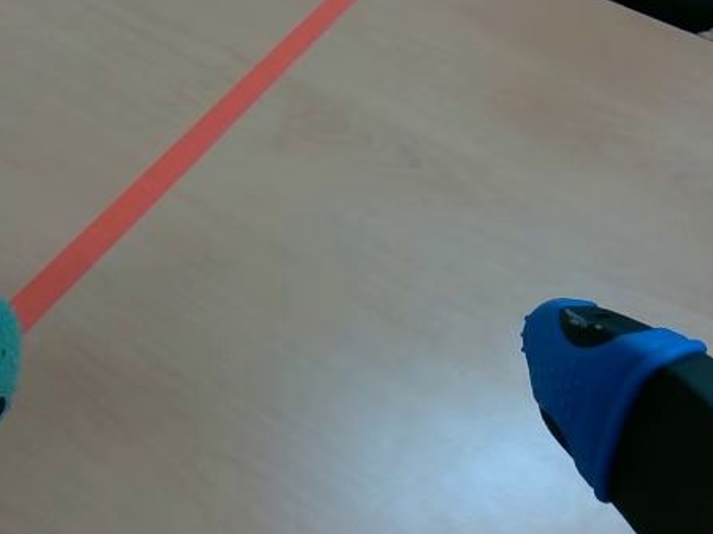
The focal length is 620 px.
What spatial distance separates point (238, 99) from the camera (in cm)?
43.3

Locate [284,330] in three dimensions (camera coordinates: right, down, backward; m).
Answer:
(-0.039, 0.035, -0.335)

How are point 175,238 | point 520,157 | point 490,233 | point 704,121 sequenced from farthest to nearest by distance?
point 704,121, point 520,157, point 490,233, point 175,238

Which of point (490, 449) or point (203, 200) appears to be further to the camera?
point (203, 200)

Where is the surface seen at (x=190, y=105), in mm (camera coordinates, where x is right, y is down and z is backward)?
(-113, -110, -423)

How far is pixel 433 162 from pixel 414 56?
11.1 cm

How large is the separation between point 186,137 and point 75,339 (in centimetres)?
15.7

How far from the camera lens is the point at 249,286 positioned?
34.8cm

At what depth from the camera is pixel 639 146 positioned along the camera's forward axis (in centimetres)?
46.7

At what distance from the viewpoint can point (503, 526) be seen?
0.292m

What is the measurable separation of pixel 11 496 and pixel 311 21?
39.3cm

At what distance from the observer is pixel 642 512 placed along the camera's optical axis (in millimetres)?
87

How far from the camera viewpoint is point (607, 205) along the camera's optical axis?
0.428m

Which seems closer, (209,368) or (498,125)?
(209,368)

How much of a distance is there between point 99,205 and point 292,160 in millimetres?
123

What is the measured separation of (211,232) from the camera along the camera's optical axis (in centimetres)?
36.6

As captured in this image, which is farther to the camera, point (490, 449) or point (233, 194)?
point (233, 194)

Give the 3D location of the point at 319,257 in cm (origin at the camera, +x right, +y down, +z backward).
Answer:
(-2.2, -0.5, -36.7)

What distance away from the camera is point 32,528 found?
259 millimetres

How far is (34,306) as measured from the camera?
0.320 m

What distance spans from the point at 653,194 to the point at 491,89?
139 mm

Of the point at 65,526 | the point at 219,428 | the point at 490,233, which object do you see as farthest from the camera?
the point at 490,233
